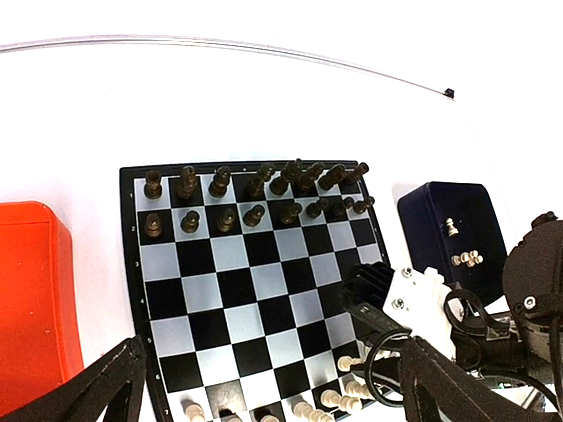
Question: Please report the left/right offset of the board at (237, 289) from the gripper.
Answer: 1.2 inches left.

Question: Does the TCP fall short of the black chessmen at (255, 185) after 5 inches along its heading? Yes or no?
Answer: Yes.

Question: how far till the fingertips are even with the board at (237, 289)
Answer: 5.5 inches.

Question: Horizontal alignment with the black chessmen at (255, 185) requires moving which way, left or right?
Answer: Left.

